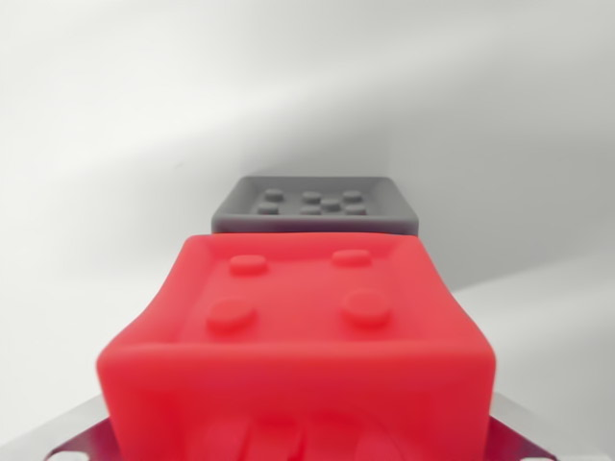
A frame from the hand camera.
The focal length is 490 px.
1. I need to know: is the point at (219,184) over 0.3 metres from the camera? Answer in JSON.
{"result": false}
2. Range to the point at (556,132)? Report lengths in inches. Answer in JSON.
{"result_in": 7}
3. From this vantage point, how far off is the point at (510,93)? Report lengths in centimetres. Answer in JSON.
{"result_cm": 17}
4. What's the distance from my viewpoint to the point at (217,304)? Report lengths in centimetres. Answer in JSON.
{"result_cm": 8}
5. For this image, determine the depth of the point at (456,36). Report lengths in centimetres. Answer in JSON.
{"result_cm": 16}
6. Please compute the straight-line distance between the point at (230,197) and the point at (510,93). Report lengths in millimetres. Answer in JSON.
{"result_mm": 102}
